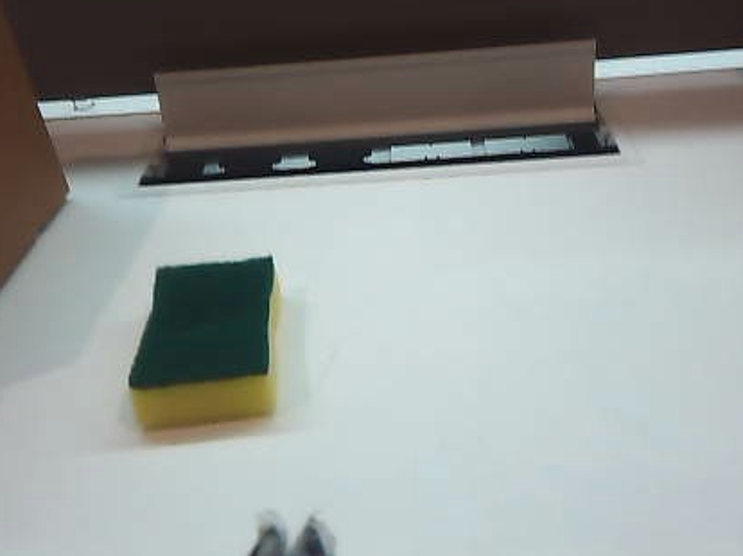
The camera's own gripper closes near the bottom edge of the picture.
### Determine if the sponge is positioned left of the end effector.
yes

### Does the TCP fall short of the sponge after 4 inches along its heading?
yes

